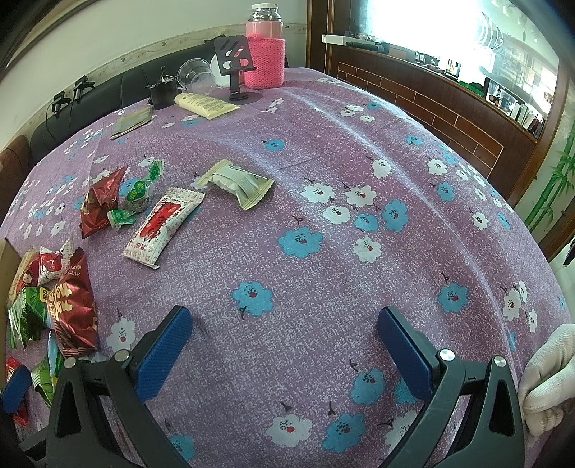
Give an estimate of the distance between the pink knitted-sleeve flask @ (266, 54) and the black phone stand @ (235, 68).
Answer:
Roughly 68 millimeters in a straight line.
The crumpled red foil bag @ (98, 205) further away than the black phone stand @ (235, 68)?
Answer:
no
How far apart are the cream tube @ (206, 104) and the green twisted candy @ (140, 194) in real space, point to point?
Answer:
Straight line: 194 millimeters.
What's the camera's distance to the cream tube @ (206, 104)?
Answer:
261 millimeters from the camera.
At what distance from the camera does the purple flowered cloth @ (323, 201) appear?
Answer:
Around 161 millimeters.
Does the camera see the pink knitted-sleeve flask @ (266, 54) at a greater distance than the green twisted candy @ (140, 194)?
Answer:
yes
